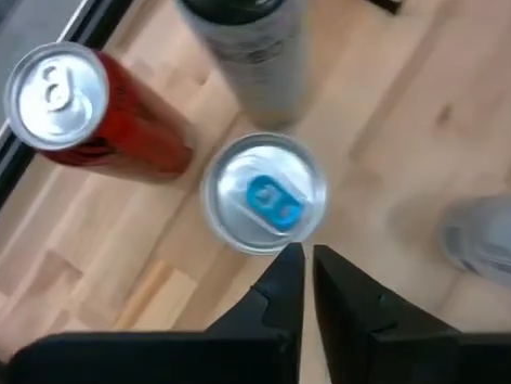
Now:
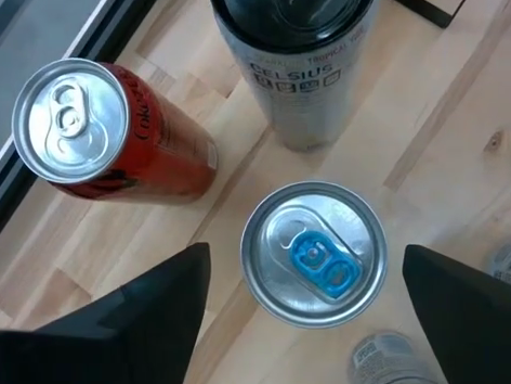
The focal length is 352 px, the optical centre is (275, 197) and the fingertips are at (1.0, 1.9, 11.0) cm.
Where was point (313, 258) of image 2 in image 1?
[266, 197]
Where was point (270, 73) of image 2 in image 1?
[223, 45]
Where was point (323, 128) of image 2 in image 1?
[281, 101]
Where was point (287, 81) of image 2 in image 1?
[238, 52]
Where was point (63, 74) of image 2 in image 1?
[49, 56]
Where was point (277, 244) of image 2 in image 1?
[235, 187]
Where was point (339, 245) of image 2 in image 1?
[287, 185]
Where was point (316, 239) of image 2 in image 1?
[268, 181]
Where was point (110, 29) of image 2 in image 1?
[93, 25]
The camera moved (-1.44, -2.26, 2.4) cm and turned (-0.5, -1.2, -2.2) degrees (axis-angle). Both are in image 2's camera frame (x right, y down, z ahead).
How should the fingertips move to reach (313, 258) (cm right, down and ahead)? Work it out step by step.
Same point in image 1: (266, 197)
Lens distortion: small
Corrected for the turn = (266, 197) rotated by (0.5, 1.2, 2.2) degrees = (273, 194)
Parallax in y = 194 − 258 = -64 px
Pixels from centre = 194 − 197 = -3 px
Depth = (focal length × move down − pixels from centre × move ahead) ÷ parallax = (352 × (-2.26) − (-3) × 2.4) ÷ (-64) = (-795.52 − (-7.2)) ÷ (-64) = -788.32 ÷ (-64) = 12.3 cm
Right of the camera = (x − centre x) × depth ÷ focal length = (313 − 275) × 12.3 ÷ 352 = 1.3 cm
Down from the camera = (y − centre y) × depth ÷ focal length = (258 − 197) × 12.3 ÷ 352 = 2.1 cm
From the fingertips = (right, down, depth) − fingertips = (1.3, 2.1, 12.3) − (1.0, 1.9, 11.0) = (0.3, 0.2, 1.3) cm
Would the fingertips close on that exact spot? maybe
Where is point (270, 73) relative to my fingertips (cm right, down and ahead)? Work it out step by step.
Same point in image 1: (223, 45)
Lens distortion: small
Corrected for the turn = (223, 45) rotated by (0.5, 1.2, 2.2) degrees = (236, 40)
Parallax in x = 236 − 270 = -34 px
Pixels from centre = 236 − 275 = -39 px
Depth = (focal length × move right − pixels from centre × move ahead) ÷ parallax = (352 × (-1.44) − (-39) × 2.4) ÷ (-34) = (-506.88 − (-93.6)) ÷ (-34) = -413.28 ÷ (-34) = 12.2 cm
Right of the camera = (x − centre x) × depth ÷ focal length = (270 − 275) × 12.2 ÷ 352 = -0.2 cm
Down from the camera = (y − centre y) × depth ÷ focal length = (73 − 197) × 12.2 ÷ 352 = -4.3 cm
From the fingertips = (right, down, depth) − fingertips = (-0.2, -4.3, 12.2) − (1.0, 1.9, 11.0) = (-1.2, -6.2, 1.2) cm
Would the fingertips close on that exact spot? no
